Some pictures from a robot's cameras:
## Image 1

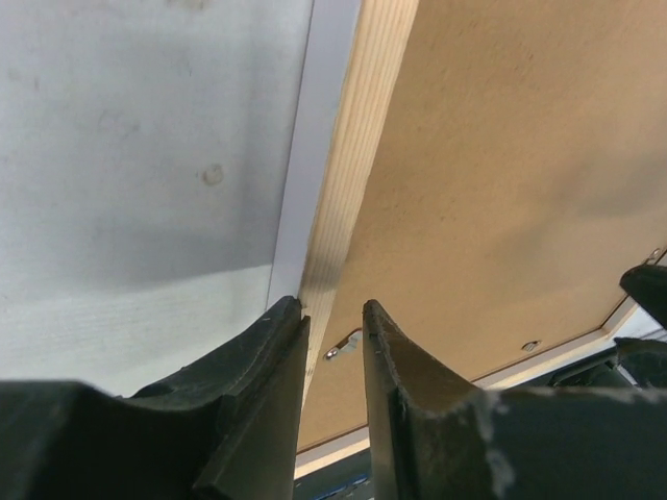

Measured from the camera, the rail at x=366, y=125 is 119 mm away.
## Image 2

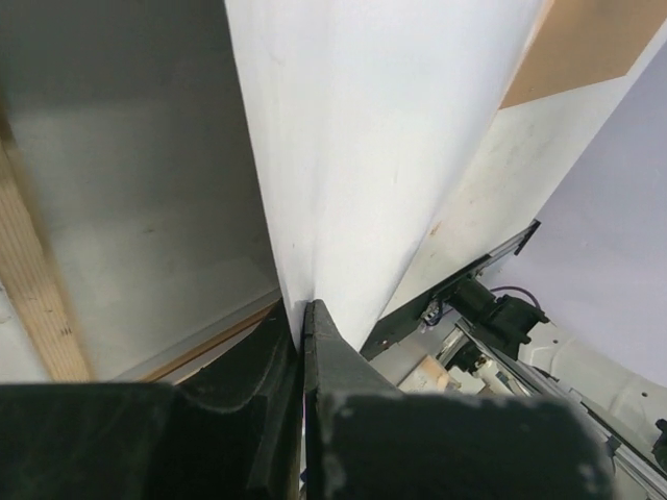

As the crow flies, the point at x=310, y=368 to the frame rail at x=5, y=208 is 129 mm.
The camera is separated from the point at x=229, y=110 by 193 mm.
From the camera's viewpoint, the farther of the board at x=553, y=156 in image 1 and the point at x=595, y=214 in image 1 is the point at x=595, y=214 in image 1.
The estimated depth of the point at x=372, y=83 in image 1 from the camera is 111 mm.
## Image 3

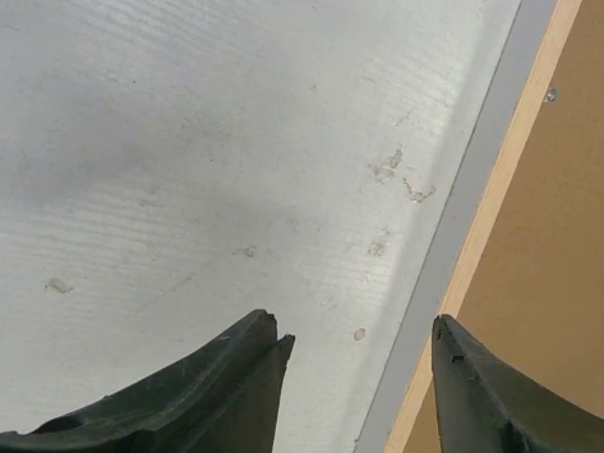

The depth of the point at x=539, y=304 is 307 mm.
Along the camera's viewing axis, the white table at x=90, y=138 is 198 mm out.
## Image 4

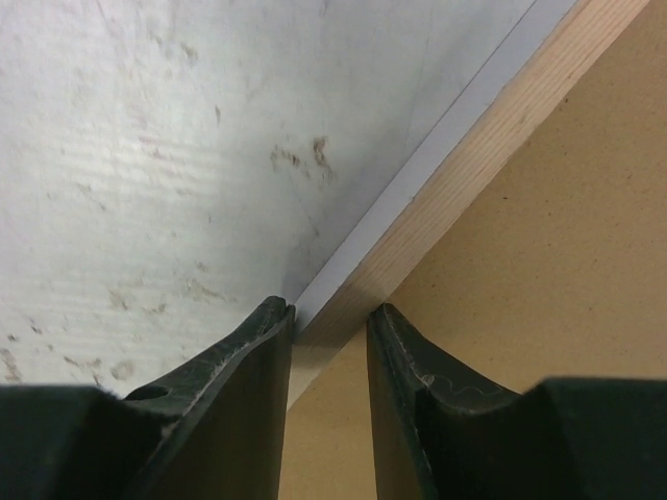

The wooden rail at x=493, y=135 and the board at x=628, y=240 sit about 67 mm from each other.
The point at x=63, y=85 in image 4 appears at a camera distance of 120 mm.
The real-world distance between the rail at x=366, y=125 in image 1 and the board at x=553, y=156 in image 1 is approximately 103 mm.
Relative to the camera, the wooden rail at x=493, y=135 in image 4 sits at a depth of 117 mm.
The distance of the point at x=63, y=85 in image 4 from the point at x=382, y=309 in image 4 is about 105 mm.
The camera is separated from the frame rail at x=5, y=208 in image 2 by 148 mm.
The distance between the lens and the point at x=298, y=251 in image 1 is 144 mm.
